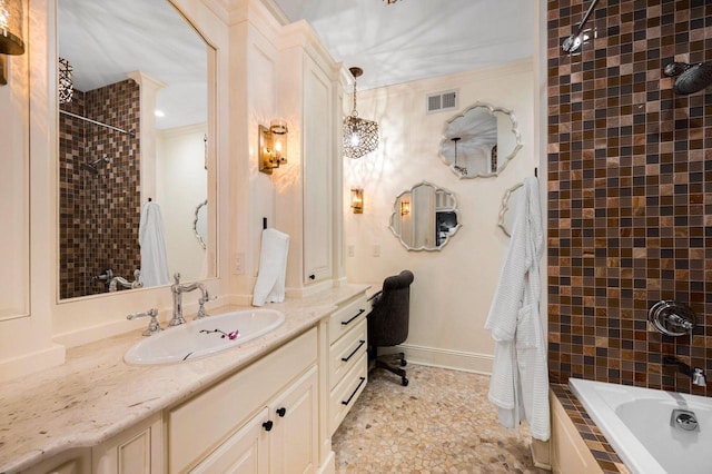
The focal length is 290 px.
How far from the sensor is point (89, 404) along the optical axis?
666 millimetres

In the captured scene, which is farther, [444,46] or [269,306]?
[444,46]

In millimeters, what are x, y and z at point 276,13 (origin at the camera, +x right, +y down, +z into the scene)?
(-548, -1537, 2023)

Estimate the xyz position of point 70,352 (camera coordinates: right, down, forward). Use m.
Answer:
(-0.96, 0.39, 0.99)

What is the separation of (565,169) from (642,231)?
1.51 ft

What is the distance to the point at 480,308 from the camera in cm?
279

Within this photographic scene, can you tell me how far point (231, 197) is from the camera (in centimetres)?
175

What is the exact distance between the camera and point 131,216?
127cm

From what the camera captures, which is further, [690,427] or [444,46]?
[444,46]

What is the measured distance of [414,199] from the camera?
3025mm

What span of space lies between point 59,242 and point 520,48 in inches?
127

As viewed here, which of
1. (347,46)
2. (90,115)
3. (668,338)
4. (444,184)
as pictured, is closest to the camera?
(90,115)

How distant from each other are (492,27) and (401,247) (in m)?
1.97

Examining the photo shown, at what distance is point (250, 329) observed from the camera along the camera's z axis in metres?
1.47

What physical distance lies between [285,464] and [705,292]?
6.70ft

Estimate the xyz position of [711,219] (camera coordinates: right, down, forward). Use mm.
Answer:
(1636, -79, 1352)

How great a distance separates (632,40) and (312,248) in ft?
6.90

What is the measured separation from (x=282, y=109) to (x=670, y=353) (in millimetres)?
2543

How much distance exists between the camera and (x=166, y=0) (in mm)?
1409

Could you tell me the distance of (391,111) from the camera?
312cm

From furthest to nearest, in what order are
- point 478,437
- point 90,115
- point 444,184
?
point 444,184 > point 478,437 > point 90,115

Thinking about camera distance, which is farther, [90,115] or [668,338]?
[668,338]

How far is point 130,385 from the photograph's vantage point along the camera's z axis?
0.75m
